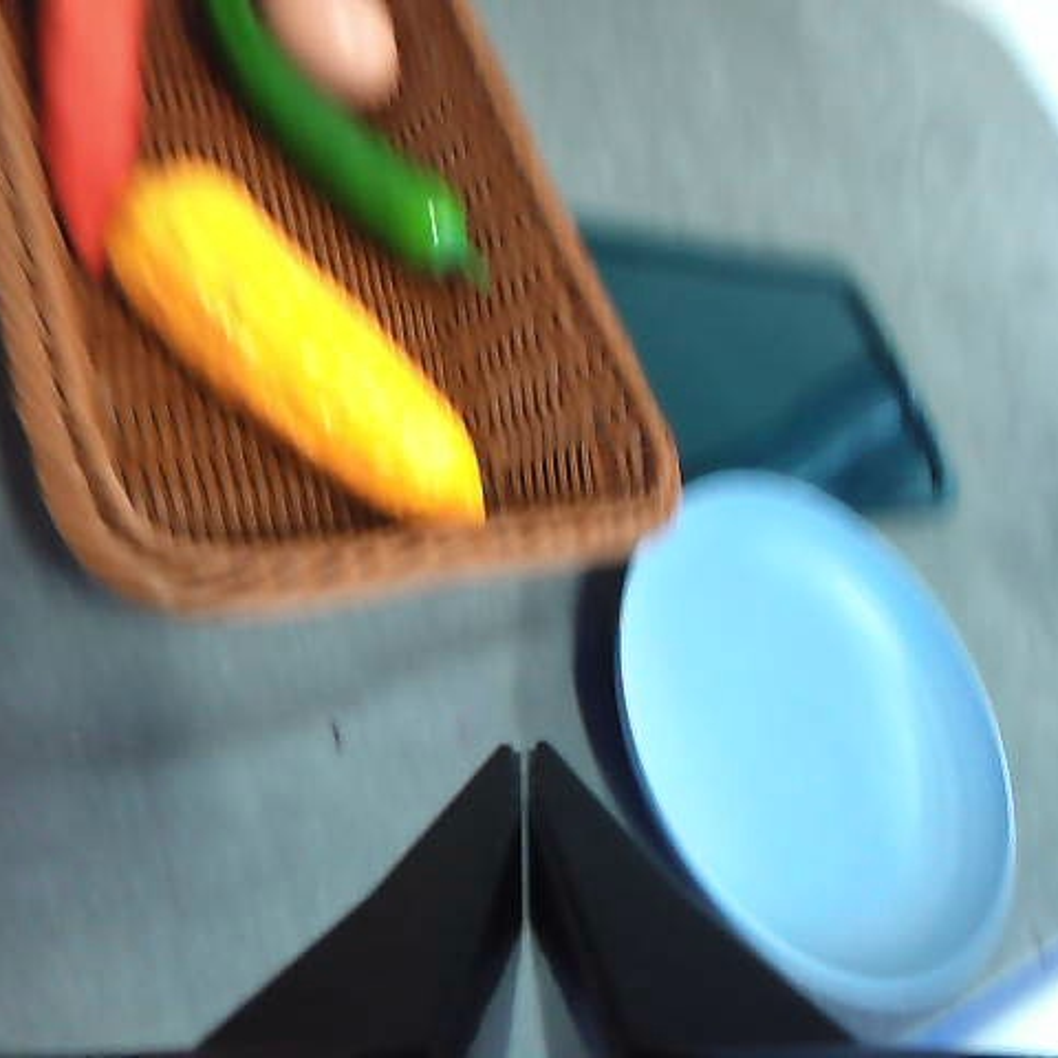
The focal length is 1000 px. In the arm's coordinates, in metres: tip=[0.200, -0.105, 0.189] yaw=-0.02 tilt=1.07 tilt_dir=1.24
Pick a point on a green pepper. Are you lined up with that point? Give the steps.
Green pepper: pixel (393, 197)
Where the gripper would land, going straight down: (180, 1016)
Gap right in the picture ~ 0.009 m
Gap up in the picture ~ 0.257 m
Picture right, in the arm's axes = (cos(yaw), sin(yaw)) = (cos(-0.02), sin(-0.02)) = (1.000, -0.020)
Picture up, in the arm's axes = (-sin(yaw), cos(yaw)) = (0.020, 1.000)
Move = gap right * picture right + gap up * picture up = 0.009 * (1.000, -0.020) + 0.257 * (0.020, 1.000) = (0.014, 0.257) m
Target = tip + move = (0.200, -0.105) + (0.014, 0.257) = (0.214, 0.152) m
Distance to move = sqrt(0.014**2 + 0.257**2) = 0.257 m
Lined up (within 0.02 m)? 0.257 >= 0.02, so no
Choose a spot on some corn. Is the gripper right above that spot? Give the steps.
Corn: pixel (208, 270)
Where the gripper would land, going straight down: (180, 1016)
Gap right in the picture ~ -0.045 m, after correcting for the viewing angle (in raw pixels, the point is right of the landing spot)
Gap up in the picture ~ 0.179 m
Picture right, in the arm's axes = (cos(yaw), sin(yaw)) = (cos(-0.02), sin(-0.02)) = (1.000, -0.020)
Picture up, in the arm's axes = (-sin(yaw), cos(yaw)) = (0.020, 1.000)
Move = gap right * picture right + gap up * picture up = -0.045 * (1.000, -0.020) + 0.179 * (0.020, 1.000) = (-0.041, 0.180) m
Target = tip + move = (0.200, -0.105) + (-0.041, 0.180) = (0.159, 0.075) m
Distance to move = sqrt((-0.041)**2 + 0.180**2) = 0.185 m
Lined up (within 0.02 m)? 0.185 >= 0.02, so no
